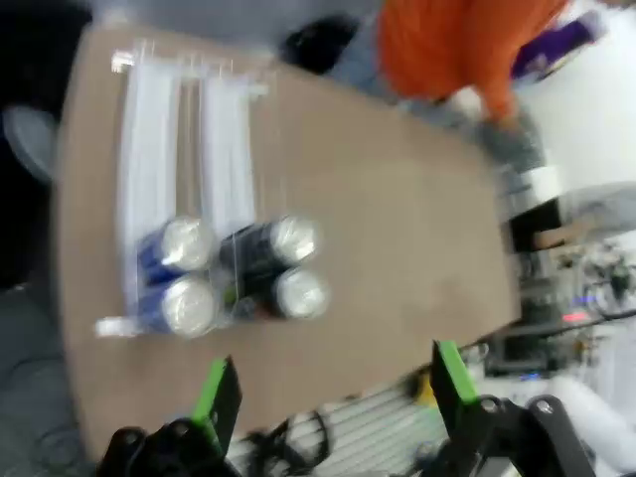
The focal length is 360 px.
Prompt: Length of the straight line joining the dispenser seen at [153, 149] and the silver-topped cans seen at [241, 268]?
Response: About 0.199 m

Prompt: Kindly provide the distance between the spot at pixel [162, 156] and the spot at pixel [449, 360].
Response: About 0.434 m

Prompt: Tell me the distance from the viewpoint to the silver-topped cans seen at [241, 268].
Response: About 0.413 m

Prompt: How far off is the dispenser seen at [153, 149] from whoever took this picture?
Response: About 0.418 m

